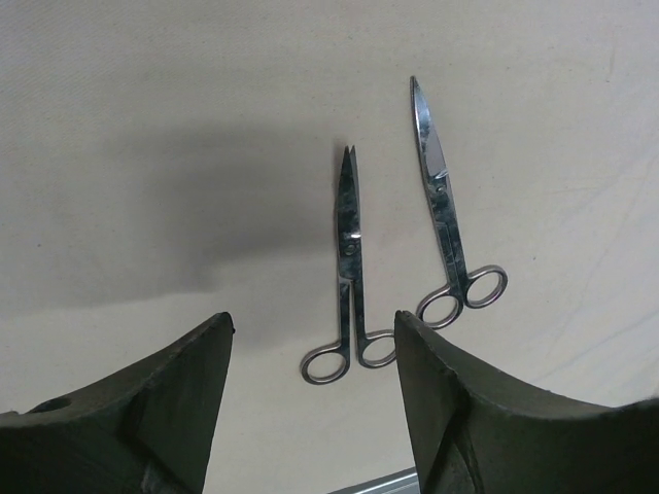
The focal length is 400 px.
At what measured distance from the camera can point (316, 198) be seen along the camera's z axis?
0.154m

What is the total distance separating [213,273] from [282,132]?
63 millimetres

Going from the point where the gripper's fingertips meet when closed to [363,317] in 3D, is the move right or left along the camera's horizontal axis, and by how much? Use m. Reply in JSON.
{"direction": "right", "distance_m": 0.022}

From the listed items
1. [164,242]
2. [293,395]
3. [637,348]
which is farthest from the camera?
[637,348]

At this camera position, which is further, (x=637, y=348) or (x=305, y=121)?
(x=637, y=348)

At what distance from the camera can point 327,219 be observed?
161 millimetres

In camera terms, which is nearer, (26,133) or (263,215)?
(26,133)

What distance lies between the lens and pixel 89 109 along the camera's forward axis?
0.114 meters

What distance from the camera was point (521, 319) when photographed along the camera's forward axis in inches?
9.58

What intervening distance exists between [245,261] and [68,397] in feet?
0.290

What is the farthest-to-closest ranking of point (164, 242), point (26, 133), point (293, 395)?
point (293, 395) → point (164, 242) → point (26, 133)

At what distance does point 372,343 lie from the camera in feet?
0.704

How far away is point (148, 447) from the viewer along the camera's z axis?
7.8 centimetres

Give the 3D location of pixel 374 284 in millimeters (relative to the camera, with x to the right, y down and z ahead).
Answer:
(18, 16, 190)

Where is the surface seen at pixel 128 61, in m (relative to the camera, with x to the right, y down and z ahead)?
(-0.058, -0.053, 0.110)

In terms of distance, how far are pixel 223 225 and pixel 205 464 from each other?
0.258ft

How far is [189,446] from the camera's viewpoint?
101mm

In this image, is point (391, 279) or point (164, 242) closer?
point (164, 242)

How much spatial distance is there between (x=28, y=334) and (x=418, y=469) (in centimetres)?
14.8

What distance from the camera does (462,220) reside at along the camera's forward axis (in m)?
0.183

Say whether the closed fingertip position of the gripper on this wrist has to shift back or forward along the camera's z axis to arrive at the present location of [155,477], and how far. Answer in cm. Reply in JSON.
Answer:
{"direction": "back", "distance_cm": 6.7}

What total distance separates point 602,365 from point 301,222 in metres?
0.292

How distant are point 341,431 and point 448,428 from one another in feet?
0.625

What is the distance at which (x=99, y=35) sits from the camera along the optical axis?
105 millimetres

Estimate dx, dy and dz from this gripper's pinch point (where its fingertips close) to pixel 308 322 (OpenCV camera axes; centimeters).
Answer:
(-0.5, 1.0, 4.3)

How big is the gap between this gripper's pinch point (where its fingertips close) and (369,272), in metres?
0.045

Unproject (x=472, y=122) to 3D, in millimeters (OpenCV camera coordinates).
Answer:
(52, -49, 154)
